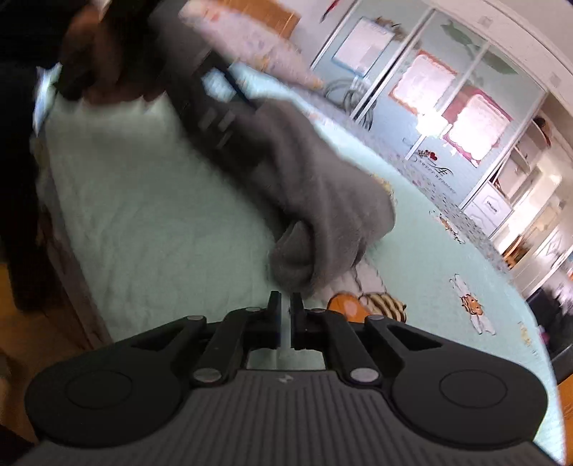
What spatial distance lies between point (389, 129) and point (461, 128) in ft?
2.343

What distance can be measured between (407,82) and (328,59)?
841 mm

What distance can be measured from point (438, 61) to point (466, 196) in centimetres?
131.4

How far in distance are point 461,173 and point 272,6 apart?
2.125 m

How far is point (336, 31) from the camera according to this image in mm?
2180

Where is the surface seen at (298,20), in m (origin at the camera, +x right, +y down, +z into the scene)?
(0.096, -1.868, 1.824)

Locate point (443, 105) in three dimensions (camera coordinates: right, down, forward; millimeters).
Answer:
(1430, -1152, 1943)

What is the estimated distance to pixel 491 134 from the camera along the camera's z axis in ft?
5.799

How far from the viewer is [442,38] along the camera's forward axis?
1706mm

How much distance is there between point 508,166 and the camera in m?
2.009

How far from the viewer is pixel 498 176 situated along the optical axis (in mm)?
2091

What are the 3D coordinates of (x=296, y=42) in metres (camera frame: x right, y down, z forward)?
(0.089, -1.803, 2.088)

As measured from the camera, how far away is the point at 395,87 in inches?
83.58

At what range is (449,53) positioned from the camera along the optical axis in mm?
1729

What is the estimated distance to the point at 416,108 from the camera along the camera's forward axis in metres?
2.084

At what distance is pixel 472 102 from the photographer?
178.1cm

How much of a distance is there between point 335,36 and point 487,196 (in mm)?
2233

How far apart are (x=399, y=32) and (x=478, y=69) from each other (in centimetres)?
84.9
